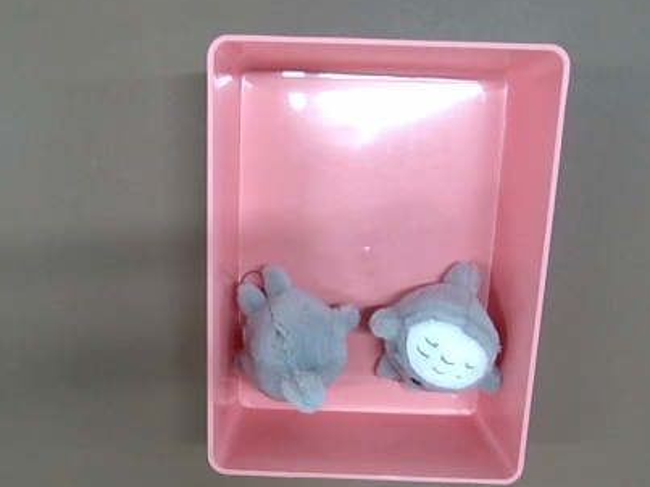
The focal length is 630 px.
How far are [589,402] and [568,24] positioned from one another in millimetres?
325

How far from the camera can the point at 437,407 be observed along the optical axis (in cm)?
56.5

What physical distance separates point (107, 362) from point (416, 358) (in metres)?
0.277

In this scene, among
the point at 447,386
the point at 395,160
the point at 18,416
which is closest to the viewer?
the point at 447,386

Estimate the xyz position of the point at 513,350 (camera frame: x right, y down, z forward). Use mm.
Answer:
(147, 84, 488)

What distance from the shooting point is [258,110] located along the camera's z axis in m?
0.519

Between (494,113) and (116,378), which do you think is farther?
(116,378)

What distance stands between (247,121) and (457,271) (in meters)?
0.214

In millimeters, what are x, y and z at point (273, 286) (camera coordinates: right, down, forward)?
(-43, 35, 512)

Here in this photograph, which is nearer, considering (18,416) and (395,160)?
(395,160)

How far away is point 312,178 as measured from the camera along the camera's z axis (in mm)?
529

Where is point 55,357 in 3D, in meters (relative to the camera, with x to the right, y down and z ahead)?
(-0.245, 0.103, 0.552)

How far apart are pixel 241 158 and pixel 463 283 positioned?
211 millimetres

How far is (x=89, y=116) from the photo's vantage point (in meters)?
0.517

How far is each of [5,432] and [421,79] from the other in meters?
0.491

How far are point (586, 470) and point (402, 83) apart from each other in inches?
15.34

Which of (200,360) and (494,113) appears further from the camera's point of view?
(200,360)

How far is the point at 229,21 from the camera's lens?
0.506 metres

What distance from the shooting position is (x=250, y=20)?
0.506 meters

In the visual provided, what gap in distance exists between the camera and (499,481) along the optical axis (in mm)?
469

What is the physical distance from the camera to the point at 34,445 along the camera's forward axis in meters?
0.566

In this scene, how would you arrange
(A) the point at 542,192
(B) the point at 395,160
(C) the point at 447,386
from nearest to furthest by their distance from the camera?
(A) the point at 542,192, (C) the point at 447,386, (B) the point at 395,160

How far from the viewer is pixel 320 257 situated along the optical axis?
0.541 metres
